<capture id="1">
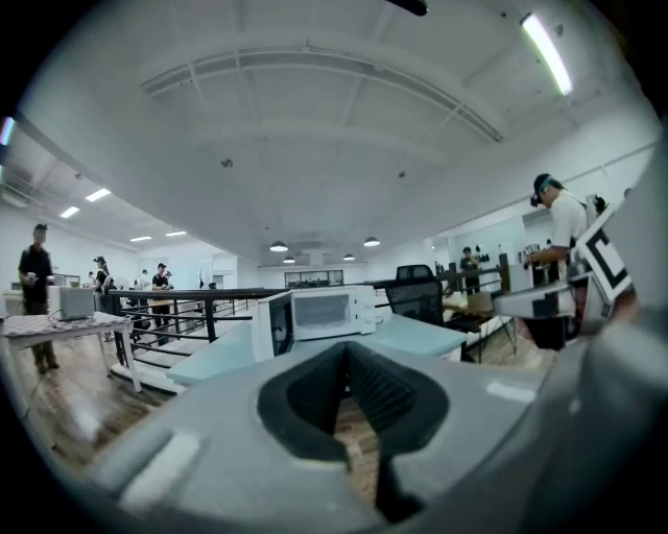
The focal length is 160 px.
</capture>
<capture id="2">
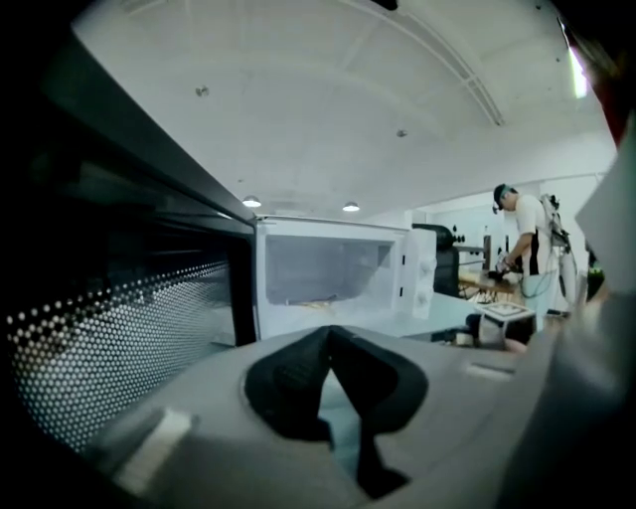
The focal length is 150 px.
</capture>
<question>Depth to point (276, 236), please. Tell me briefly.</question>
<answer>0.26 metres.</answer>
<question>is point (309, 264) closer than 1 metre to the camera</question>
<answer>yes</answer>
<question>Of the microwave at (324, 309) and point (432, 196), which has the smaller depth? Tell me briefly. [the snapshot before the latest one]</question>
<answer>Pretty sure it's the microwave at (324, 309).</answer>
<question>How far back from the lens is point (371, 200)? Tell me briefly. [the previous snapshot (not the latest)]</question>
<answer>Roughly 4.17 metres from the viewpoint.</answer>
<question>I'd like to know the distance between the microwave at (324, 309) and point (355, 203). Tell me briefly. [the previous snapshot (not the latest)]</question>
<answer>They're about 3.94 metres apart.</answer>
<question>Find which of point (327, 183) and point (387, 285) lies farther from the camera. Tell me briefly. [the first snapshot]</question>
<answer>Point (327, 183) is the more distant one.</answer>
